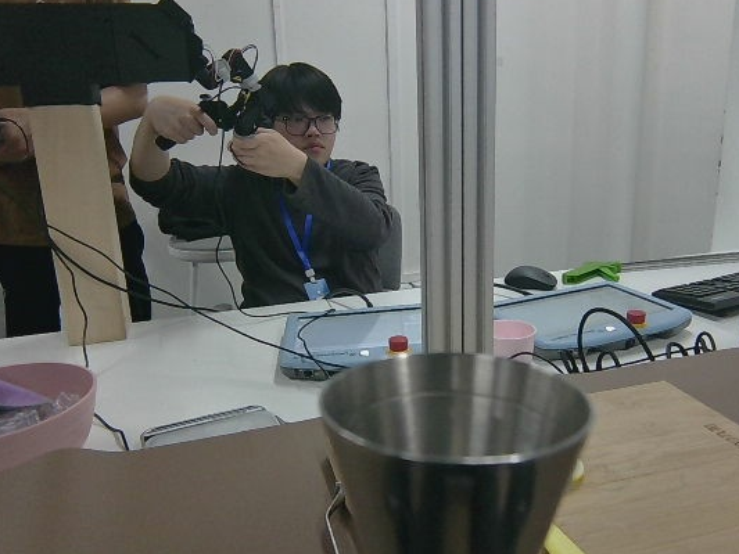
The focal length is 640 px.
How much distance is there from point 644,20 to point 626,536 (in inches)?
92.72

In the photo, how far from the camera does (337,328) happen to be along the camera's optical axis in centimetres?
104.3

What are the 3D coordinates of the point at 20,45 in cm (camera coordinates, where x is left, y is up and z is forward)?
(52.1, 34.7, 97.5)

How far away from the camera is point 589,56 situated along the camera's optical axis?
2542 millimetres

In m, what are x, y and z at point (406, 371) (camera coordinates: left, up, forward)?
(-0.012, -0.030, 0.202)

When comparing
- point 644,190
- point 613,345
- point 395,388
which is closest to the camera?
point 395,388

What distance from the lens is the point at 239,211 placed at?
5.069 feet

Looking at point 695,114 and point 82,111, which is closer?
point 82,111

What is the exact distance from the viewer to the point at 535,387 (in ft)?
0.619

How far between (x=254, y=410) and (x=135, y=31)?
630mm

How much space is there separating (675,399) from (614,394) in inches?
2.03

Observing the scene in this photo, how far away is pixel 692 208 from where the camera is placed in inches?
88.00

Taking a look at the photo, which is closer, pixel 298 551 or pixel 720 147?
pixel 298 551

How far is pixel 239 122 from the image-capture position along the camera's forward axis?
3.841ft

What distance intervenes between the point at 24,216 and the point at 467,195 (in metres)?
1.172

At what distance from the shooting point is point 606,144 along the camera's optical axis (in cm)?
251.0

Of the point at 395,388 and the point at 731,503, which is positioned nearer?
the point at 395,388

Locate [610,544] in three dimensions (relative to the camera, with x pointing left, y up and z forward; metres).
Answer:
(-0.148, -0.165, 0.391)

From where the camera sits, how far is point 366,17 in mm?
2351

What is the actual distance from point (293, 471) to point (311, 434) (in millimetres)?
56

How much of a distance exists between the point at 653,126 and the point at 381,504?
250.7 centimetres

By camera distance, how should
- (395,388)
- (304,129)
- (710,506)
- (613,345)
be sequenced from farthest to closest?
(304,129), (613,345), (710,506), (395,388)

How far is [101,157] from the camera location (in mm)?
1066
